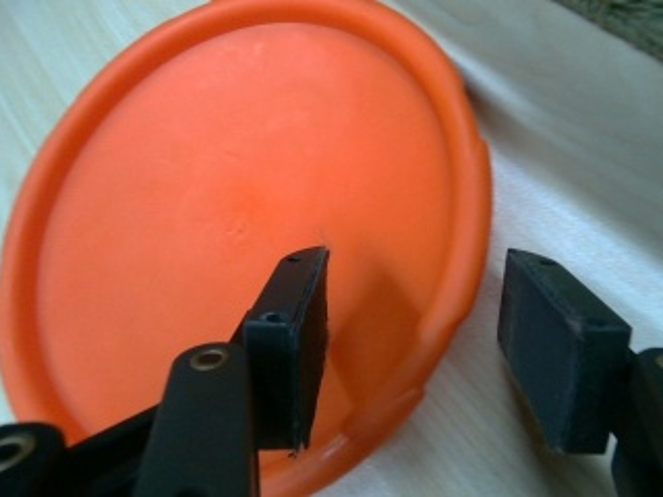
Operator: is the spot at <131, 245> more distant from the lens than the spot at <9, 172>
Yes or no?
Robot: no
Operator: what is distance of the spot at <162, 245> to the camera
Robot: About 15 centimeters from the camera.
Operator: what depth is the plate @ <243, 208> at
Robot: 14 centimeters from the camera.
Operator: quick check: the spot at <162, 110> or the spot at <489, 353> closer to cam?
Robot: The spot at <489, 353> is the nearer one.
